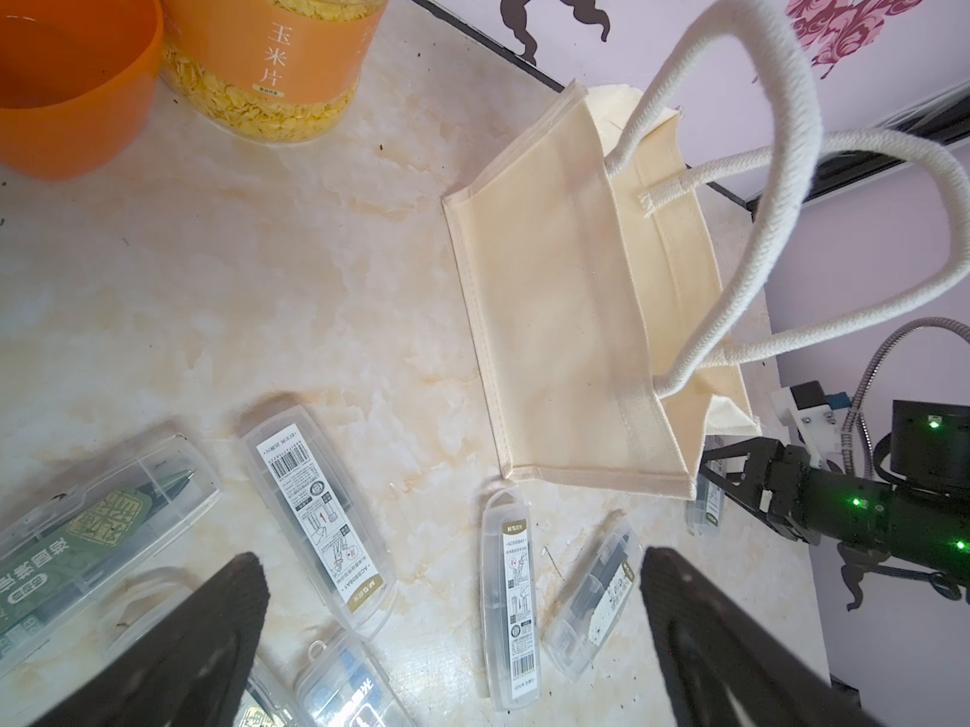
nearer to end effector the orange cup located at column 34, row 77 vs the canvas bag located at column 600, row 306: The canvas bag
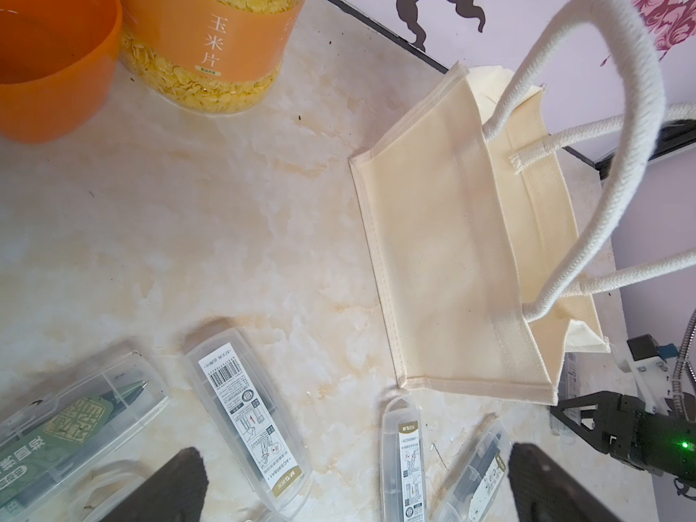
nearer to end effector the orange cup located at column 18, row 62 vs the canvas bag located at column 479, row 250: The canvas bag
